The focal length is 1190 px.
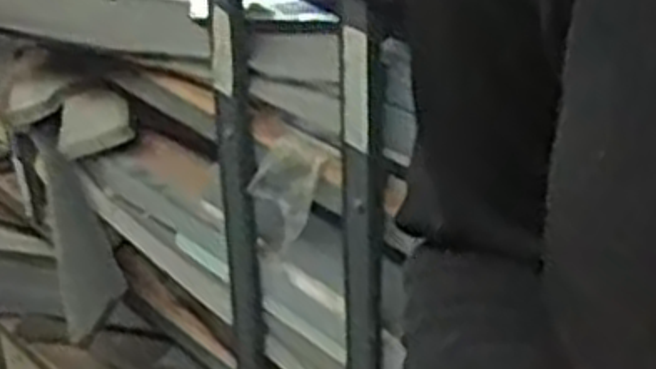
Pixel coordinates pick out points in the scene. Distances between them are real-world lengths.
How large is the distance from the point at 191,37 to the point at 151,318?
0.381 meters

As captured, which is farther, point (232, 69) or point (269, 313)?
point (269, 313)

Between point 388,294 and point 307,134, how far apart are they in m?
0.149

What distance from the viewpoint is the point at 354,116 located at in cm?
87.6

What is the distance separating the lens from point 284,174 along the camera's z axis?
101.2 centimetres

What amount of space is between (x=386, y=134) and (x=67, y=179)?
0.492 meters

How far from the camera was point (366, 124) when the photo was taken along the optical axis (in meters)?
0.874

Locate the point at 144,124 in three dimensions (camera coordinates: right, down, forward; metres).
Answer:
(-0.197, -0.065, 1.263)

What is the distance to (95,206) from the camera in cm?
129.9

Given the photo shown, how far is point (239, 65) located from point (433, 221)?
60.2cm

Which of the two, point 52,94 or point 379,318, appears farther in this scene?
point 52,94

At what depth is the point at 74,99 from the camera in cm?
128.3

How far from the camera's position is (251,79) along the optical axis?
38.91 inches

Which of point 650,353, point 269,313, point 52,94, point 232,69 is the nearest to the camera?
point 650,353

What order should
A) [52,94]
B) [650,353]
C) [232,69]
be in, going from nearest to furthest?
1. [650,353]
2. [232,69]
3. [52,94]

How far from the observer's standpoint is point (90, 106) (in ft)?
4.184

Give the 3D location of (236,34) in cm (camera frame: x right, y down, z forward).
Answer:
(-7.5, -12.3, 97.0)

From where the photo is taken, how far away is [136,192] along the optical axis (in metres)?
1.286

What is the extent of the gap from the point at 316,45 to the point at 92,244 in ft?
1.469

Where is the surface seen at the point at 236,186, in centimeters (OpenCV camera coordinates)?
(-8.3, 0.1, 106.9)

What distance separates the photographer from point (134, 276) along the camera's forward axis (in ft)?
4.407

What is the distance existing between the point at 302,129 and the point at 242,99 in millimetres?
65
